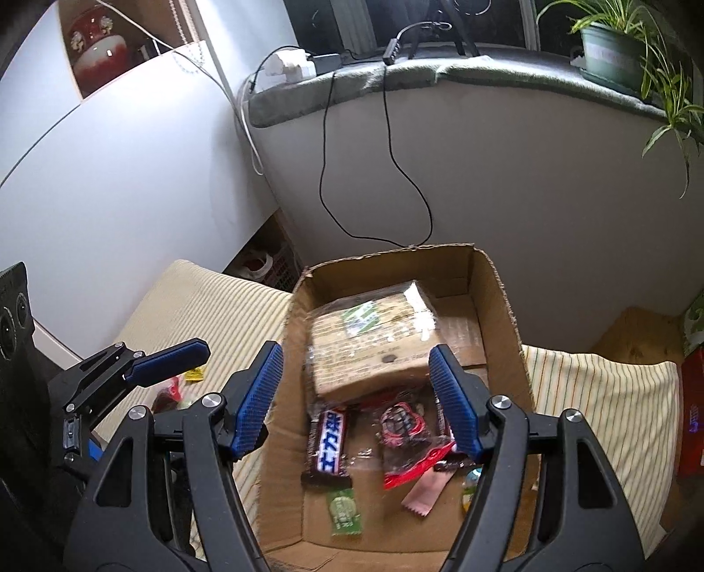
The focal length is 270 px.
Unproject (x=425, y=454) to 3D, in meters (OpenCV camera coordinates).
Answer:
(0.048, 0.119, 0.150)

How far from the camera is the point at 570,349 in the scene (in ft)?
1.911

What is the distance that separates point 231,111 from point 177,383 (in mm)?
575

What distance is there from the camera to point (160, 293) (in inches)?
15.84

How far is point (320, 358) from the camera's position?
0.210 m

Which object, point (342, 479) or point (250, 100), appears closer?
point (342, 479)

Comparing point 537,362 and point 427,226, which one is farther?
point 427,226

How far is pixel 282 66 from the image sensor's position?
38.3cm

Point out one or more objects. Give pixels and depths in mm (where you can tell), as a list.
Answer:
- open cardboard box (387,255): 242 mm
- pink wrapper (425,495): 144 mm
- large clear cracker pack (370,339)
- red-edged packet (409,440): 156 mm
- small green packet (346,511): 149 mm

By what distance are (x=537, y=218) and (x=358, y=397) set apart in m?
0.432

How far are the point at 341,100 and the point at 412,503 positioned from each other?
0.545m

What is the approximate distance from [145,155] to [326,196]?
1.356ft

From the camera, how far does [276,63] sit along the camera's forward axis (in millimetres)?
384

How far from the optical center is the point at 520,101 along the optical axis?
0.895ft

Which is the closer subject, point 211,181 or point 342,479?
point 342,479

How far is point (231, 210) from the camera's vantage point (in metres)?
0.592

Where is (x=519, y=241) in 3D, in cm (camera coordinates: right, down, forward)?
(32.1, -7.2, 45.3)

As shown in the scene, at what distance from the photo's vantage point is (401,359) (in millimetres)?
194
